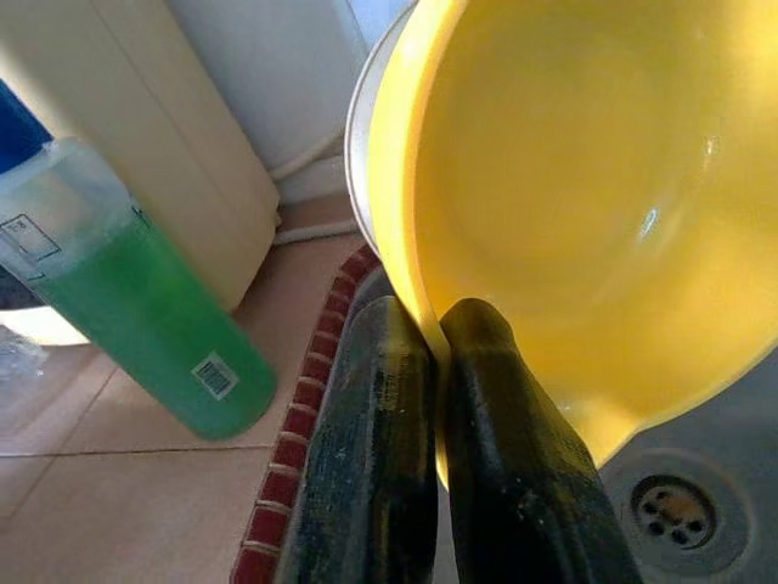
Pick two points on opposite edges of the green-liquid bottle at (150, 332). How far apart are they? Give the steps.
Real size ≈ 17.2 cm
Edges: (10, 160), (234, 435)
Apparent size = √((234 - 10)² + (435 - 160)²) = 355 px
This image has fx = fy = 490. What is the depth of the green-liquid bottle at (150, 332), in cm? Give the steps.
Depth = focal length · real size / apparent size = 490 · 17.2 / 355 = 23.7 cm
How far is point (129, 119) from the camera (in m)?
0.280
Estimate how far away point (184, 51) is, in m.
0.344
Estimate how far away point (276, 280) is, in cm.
38.8
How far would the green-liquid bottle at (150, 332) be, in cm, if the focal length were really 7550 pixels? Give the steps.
Depth = focal length · real size / apparent size = 7550 · 17.2 / 355 = 365.8 cm
